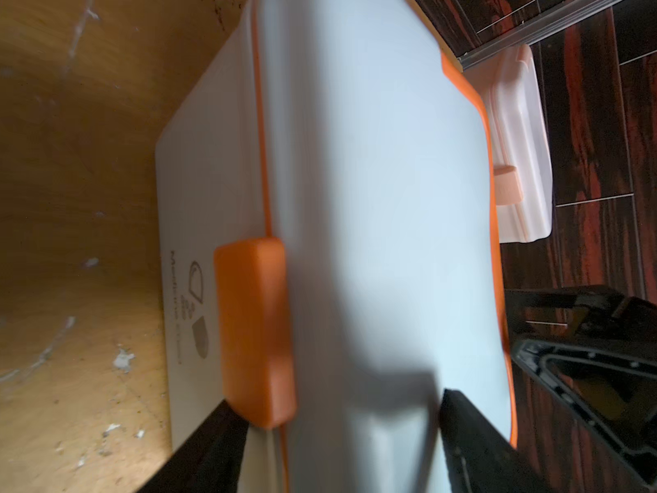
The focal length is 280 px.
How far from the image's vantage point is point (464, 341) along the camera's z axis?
0.109 meters

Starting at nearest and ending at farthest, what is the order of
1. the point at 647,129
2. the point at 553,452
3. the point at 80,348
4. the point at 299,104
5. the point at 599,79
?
the point at 299,104
the point at 80,348
the point at 647,129
the point at 599,79
the point at 553,452

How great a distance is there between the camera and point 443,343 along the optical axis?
96 millimetres

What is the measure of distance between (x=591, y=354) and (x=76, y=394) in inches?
11.53

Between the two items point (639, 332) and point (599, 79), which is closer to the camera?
point (639, 332)

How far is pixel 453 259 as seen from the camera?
0.356 feet

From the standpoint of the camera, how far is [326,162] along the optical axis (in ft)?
0.230

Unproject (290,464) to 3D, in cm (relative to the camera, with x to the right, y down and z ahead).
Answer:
(-1.0, 5.4, 7.3)

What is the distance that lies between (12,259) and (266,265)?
0.475 feet

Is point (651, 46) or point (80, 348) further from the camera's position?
point (651, 46)

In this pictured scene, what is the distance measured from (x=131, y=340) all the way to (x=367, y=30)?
185mm

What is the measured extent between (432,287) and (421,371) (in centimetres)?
2.6

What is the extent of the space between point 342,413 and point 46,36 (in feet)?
0.718

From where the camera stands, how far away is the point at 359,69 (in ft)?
0.250

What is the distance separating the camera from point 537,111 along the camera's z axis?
1.138 feet

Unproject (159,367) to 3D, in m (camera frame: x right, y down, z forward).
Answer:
(-0.102, 0.068, 0.170)

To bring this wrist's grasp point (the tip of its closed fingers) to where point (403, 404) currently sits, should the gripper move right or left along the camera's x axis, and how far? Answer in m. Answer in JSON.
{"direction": "right", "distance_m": 0.018}

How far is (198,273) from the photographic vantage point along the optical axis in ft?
0.409

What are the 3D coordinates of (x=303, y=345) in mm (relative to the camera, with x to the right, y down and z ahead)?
(-6, 24, 72)

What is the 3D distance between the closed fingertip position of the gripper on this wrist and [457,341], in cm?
5.0

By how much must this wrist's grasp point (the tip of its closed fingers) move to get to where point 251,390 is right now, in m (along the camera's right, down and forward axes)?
(-0.024, -0.016, -0.021)

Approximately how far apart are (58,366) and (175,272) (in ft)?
0.225

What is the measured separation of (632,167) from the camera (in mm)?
476

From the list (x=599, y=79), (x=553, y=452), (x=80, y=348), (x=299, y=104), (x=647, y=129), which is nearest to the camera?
(x=299, y=104)

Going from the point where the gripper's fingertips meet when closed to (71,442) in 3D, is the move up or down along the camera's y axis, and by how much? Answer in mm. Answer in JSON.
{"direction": "down", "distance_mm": 40}

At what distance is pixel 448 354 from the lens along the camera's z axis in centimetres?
9.8

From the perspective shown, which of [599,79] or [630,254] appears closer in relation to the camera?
[630,254]
